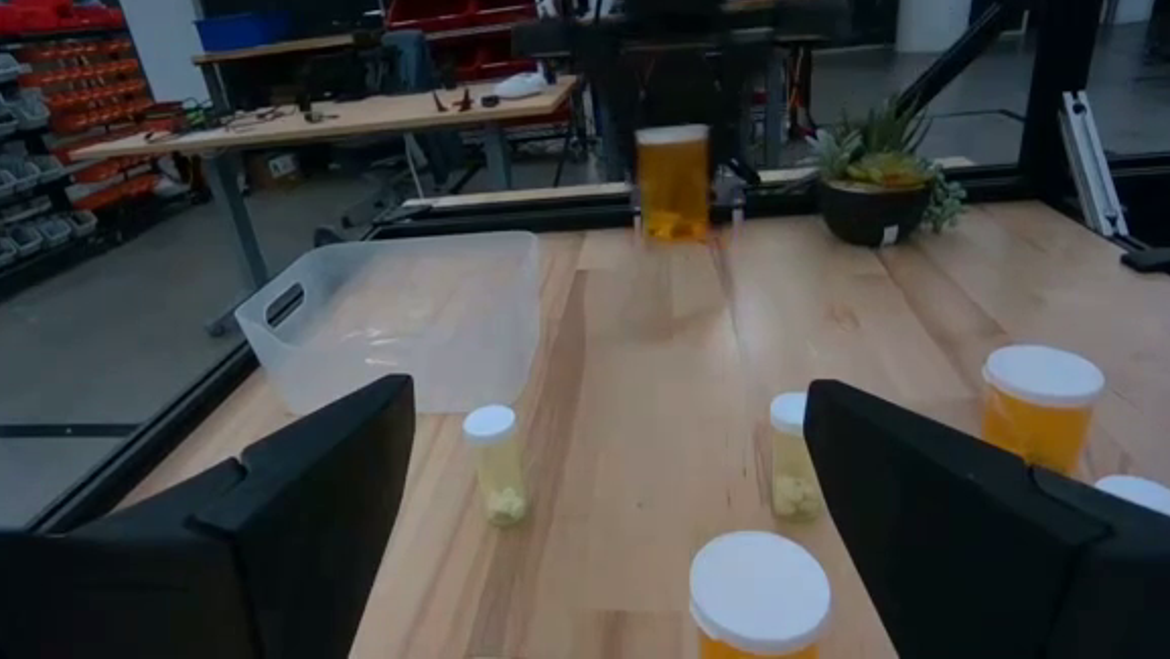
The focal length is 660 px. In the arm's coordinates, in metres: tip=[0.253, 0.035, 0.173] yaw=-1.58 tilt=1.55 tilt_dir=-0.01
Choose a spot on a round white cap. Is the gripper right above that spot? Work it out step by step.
Round white cap: pixel (489, 422)
Where the gripper would land: below the image
Gap right in the image ≈ -0.061 m
Gap up in the image ≈ 0.187 m
Image right, in the arm's axes = (cos(yaw), sin(yaw)) = (cos(-1.58), sin(-1.58)) = (-0.009, -1.000)
Image up, in the arm's axes = (-sin(yaw), cos(yaw)) = (1.000, -0.009)
Move = gap right × image right + gap up × image up = -0.061 × (-0.009, -1.000) + 0.187 × (1.000, -0.009) = (0.188, 0.059) m
Goal = tip + move = (0.253, 0.035) + (0.188, 0.059) = (0.441, 0.094) m
Length of the move = √(0.188² + 0.059²) = 0.197 m
Lined up (within 0.02 m)? 0.197 ≥ 0.02, so no
